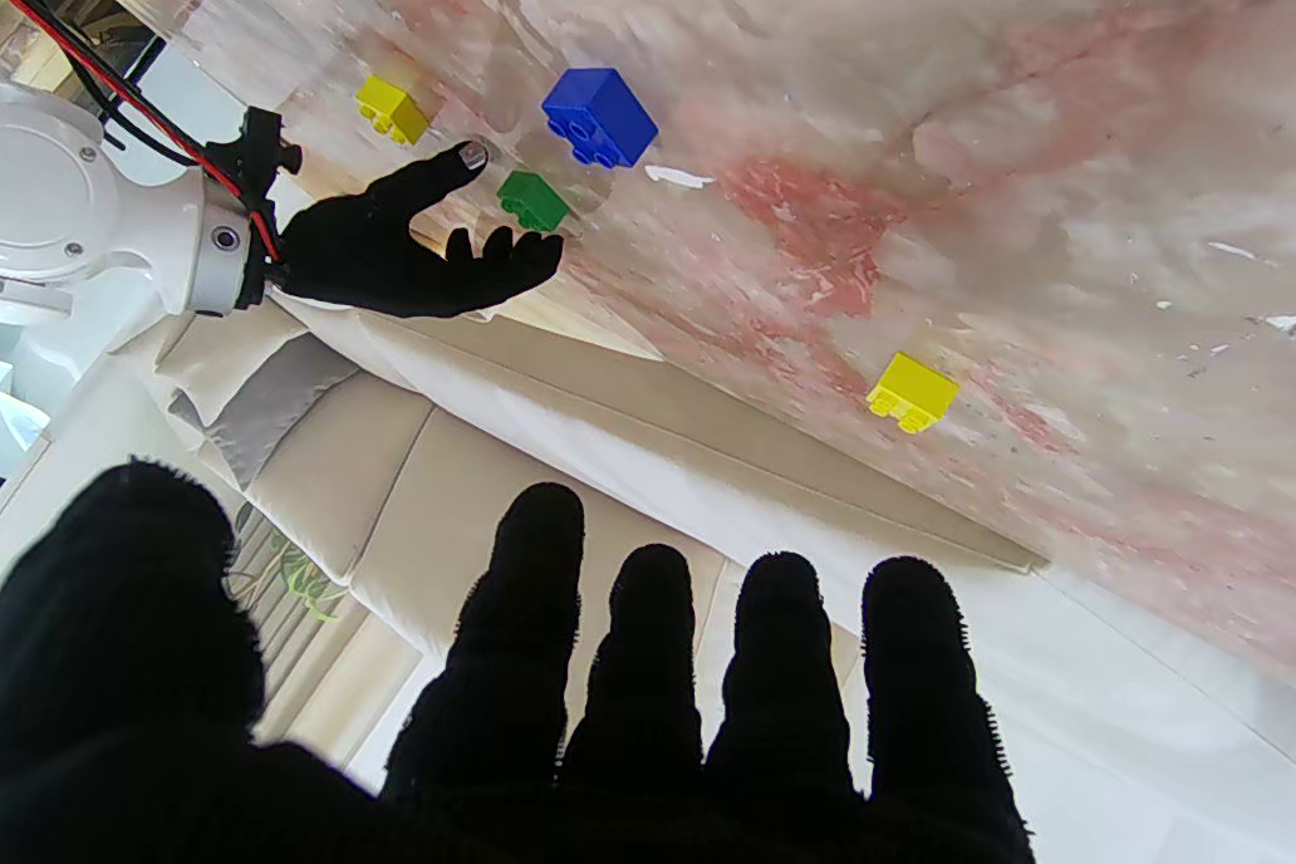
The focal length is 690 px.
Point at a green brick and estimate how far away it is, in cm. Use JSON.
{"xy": [530, 200], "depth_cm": 40.0}
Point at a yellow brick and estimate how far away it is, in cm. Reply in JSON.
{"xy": [911, 394], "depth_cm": 32.1}
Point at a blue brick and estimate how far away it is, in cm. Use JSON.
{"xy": [598, 114], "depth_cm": 25.0}
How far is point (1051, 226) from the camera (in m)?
0.189
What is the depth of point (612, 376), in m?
0.696
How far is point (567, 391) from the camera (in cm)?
71.0
